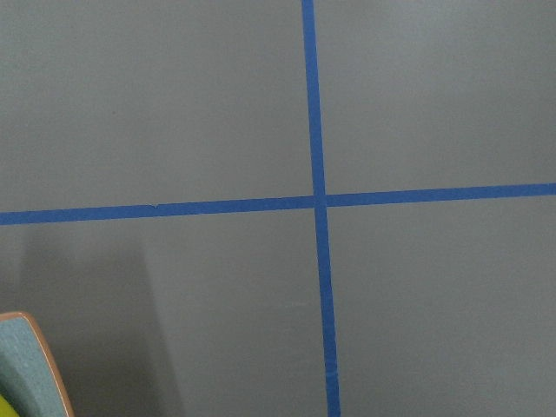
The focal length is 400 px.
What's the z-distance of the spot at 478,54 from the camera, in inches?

13.6 inches.

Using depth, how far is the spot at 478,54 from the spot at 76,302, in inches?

15.4 inches.

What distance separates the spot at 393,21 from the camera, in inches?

13.5 inches.

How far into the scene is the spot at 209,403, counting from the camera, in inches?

12.5 inches.

